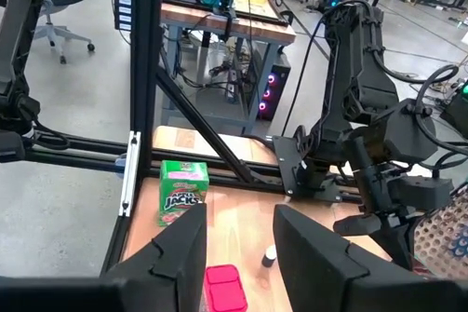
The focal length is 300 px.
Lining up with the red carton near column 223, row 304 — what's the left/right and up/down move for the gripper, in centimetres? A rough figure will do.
0 cm left; 23 cm down
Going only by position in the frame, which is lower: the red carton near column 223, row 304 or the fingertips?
the red carton near column 223, row 304
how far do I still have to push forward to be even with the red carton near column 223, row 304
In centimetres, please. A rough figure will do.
roughly 19 cm
